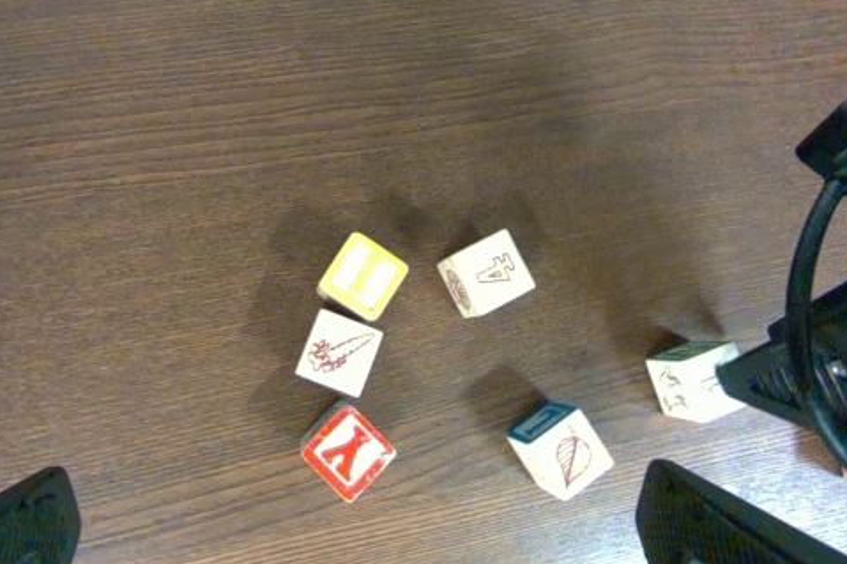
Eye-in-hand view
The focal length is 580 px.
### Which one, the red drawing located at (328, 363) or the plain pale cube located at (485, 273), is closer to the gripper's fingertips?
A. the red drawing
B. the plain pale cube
A

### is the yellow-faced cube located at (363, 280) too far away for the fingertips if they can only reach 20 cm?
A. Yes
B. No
B

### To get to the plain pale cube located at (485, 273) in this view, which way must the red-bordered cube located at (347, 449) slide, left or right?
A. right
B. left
A

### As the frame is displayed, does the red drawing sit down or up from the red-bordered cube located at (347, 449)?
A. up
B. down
A

